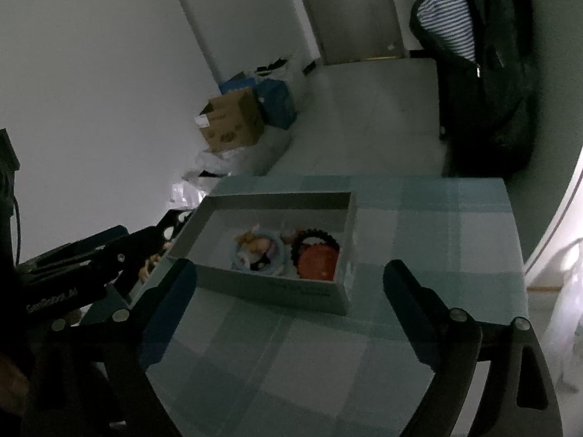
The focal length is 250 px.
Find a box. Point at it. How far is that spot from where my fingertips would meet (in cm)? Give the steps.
Where the fingertips would meet: pixel (293, 260), depth ≈ 12.9 cm
Box: pixel (230, 123), depth ≈ 107.5 cm
Forward = object depth - fingertip depth = 107.5 - 12.9 = 94.6 cm
Right of the fingertips ≈ -27.0 cm
Down from the fingertips ≈ -33.3 cm
Total distance = √(forward² + right² + down²) = √(94.6² + (-27.0)² + (-33.3)²) = 103.9 cm
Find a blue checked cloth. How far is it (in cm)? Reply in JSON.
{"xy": [243, 370], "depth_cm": 17.8}
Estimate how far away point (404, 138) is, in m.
1.03
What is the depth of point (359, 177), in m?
0.33
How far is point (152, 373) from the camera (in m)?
0.19
